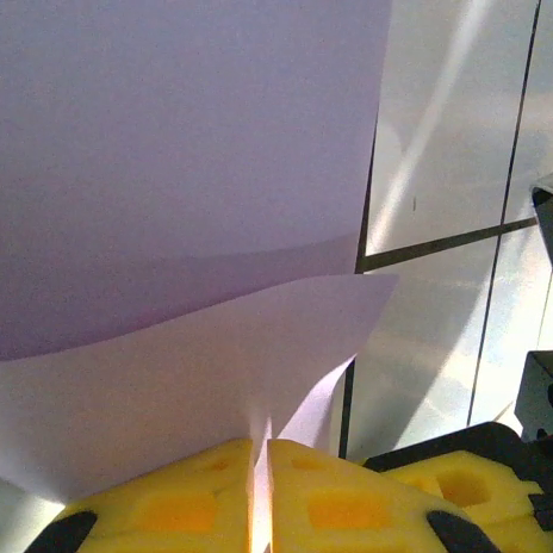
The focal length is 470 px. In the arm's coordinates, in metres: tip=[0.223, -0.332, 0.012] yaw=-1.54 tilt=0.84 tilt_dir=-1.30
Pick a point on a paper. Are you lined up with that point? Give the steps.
Paper: at (68, 423)
Going straight down, the gripper lands at: (244, 453)
Offset right in the picture ≈ -0.035 m
Offset up in the picture ≈ 0.023 m
Picture right, in the arm's axes = (cos(yaw), sin(yaw)) = (cos(-1.54), sin(-1.54)) = (0.031, -1.000)
Picture up, in the arm's axes = (-sin(yaw), cos(yaw)) = (1.000, 0.031)
Move = offset right · picture right + offset up · picture up = -0.035 · (0.031, -1.000) + 0.023 · (1.000, 0.031) = (0.022, 0.036) m
Goal = tip + move = (0.223, -0.332) + (0.022, 0.036) = (0.245, -0.296) m
Length of the move = √(0.022² + 0.036²) = 0.042 m
Lined up (within 0.02 m)? 0.042 ≥ 0.02, so no
